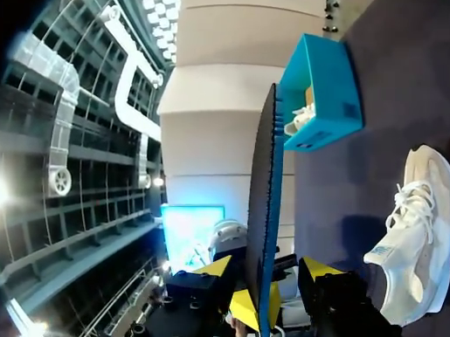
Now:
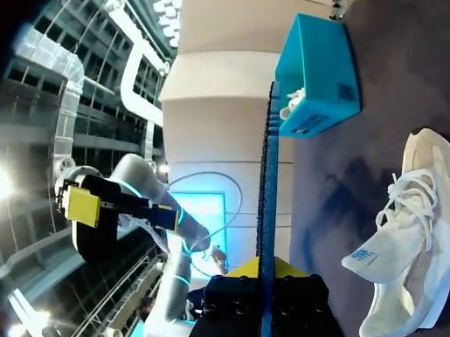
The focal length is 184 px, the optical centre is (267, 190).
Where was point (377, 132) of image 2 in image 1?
[379, 146]
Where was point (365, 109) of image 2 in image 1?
[367, 126]
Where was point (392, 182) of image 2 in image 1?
[397, 191]
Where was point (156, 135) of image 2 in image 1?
[150, 148]
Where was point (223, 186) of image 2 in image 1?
[222, 199]
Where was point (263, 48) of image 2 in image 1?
[259, 61]
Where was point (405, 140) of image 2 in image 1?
[405, 156]
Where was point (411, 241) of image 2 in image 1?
[416, 236]
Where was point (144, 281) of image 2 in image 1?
[141, 295]
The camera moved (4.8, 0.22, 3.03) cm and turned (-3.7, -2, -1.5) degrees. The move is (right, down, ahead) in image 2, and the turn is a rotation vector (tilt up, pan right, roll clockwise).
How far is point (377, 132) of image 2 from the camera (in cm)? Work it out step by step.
Match in image 1: (379, 146)
Lens distortion: too large to triangulate
Depth by eye ≈ 31.2 cm
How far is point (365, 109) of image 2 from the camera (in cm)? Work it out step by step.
Match in image 1: (367, 126)
Lens distortion: too large to triangulate
Depth by eye ≈ 34.1 cm
